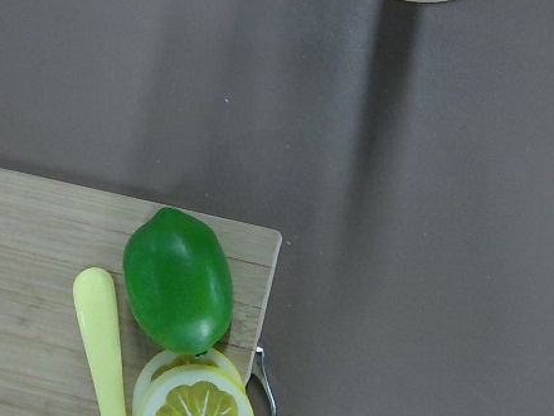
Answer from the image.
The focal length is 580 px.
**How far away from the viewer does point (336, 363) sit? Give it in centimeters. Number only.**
31.8

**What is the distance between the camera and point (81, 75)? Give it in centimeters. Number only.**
35.1

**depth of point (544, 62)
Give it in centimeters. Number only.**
34.2

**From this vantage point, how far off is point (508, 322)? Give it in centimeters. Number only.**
31.8

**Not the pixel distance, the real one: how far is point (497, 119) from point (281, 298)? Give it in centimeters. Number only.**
16.3

